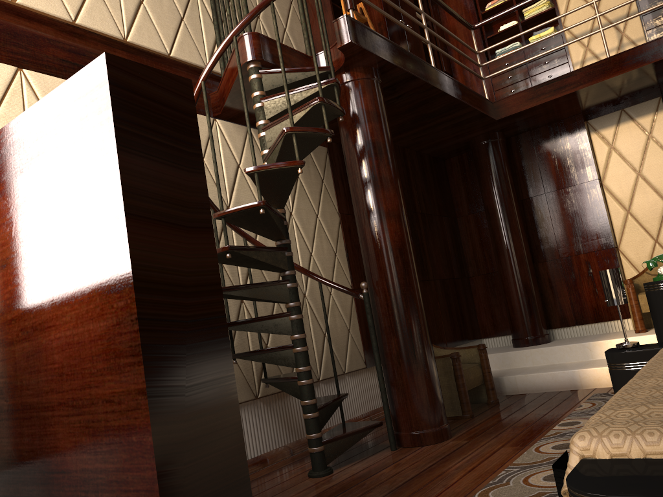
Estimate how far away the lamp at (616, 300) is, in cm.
284.1
